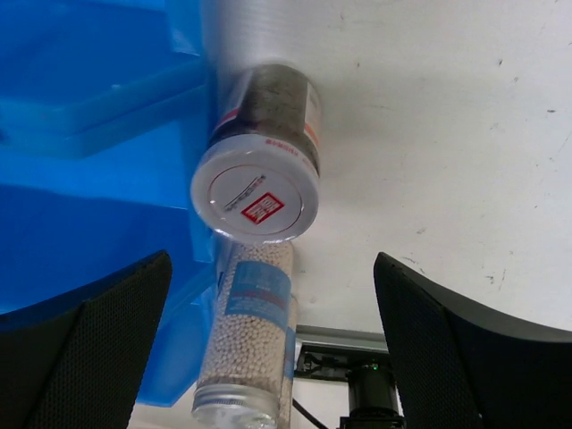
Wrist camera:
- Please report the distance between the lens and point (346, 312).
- About 403 millimetres.
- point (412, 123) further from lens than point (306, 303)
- No.
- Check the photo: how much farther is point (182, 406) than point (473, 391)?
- About 618 millimetres.
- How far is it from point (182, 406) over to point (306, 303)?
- About 461 millimetres.
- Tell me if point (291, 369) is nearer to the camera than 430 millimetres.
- Yes.
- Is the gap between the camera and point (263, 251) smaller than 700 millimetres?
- Yes.
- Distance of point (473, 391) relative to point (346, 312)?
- About 343 millimetres.
